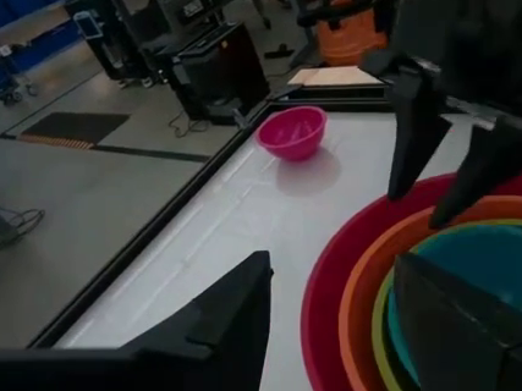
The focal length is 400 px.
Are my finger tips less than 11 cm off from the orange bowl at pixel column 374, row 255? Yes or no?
No

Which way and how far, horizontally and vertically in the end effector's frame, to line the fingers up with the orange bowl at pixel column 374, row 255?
Right: 4.7 cm and down: 9.5 cm

